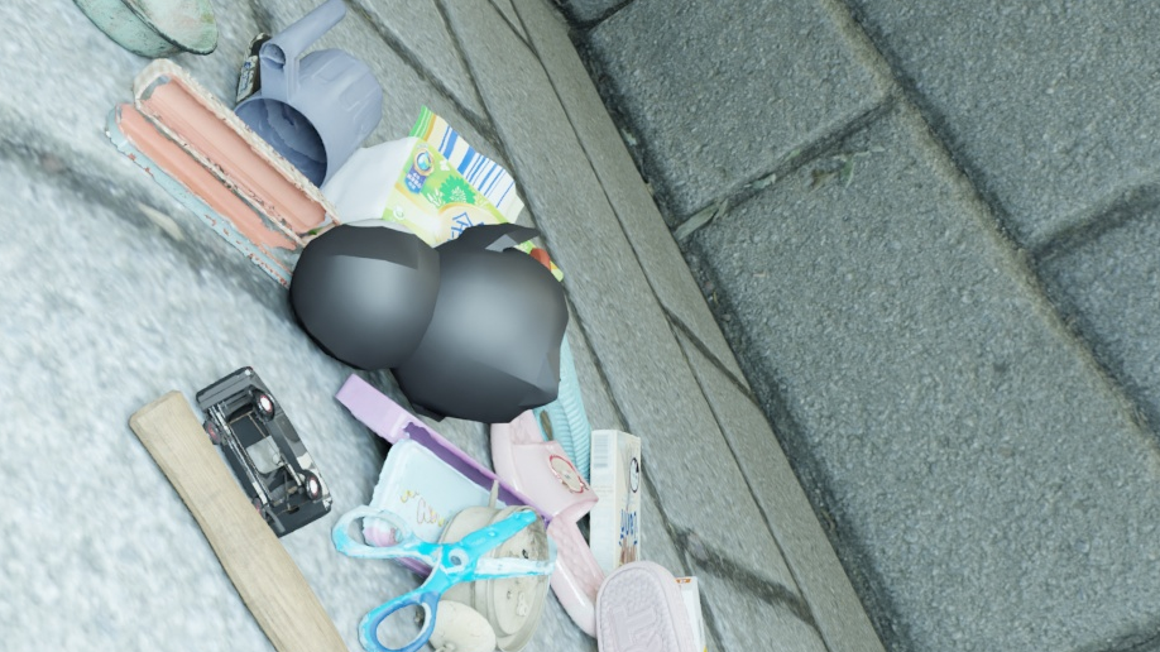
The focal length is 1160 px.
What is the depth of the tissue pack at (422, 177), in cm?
94.1
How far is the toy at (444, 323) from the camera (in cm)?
79.7
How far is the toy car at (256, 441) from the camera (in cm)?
63.4
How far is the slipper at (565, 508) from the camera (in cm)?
98.7
